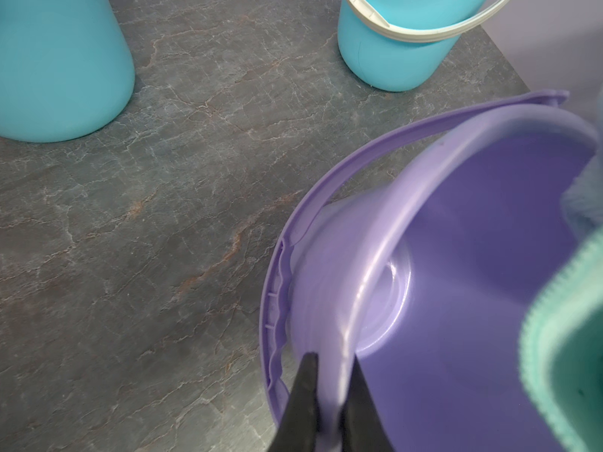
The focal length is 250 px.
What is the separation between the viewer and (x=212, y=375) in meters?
0.254

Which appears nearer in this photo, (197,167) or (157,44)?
(197,167)

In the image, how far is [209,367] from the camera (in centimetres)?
25.6

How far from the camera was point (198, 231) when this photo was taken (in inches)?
11.64

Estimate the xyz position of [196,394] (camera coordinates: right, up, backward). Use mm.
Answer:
(-96, -147, -248)

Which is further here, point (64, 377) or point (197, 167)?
point (197, 167)

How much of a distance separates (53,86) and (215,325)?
0.825ft

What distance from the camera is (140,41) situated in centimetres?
36.9

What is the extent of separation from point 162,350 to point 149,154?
0.206m

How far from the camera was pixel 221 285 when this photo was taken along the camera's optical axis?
0.919 feet

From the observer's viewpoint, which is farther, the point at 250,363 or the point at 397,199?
the point at 250,363

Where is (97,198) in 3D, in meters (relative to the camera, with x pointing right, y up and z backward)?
(-0.219, 0.028, -0.295)

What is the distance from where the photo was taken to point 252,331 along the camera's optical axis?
0.884 feet

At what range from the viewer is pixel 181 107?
1.125 feet

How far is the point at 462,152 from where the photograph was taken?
7.9 centimetres

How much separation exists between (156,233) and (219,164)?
103 mm

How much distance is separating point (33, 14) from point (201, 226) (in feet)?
0.631
